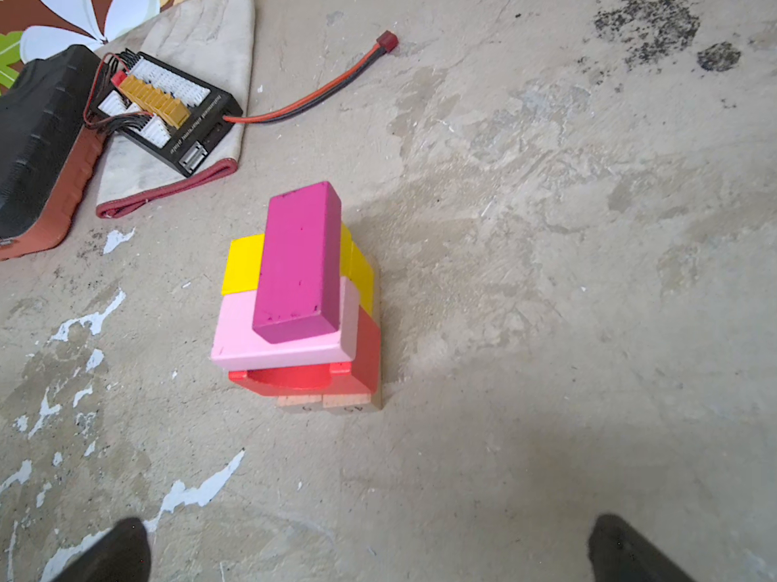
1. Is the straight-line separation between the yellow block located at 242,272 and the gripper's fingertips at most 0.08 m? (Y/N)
N
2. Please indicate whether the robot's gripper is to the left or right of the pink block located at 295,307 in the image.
right
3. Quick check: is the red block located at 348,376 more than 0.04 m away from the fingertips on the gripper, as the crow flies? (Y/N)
Y
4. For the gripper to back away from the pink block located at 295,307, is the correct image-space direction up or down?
down
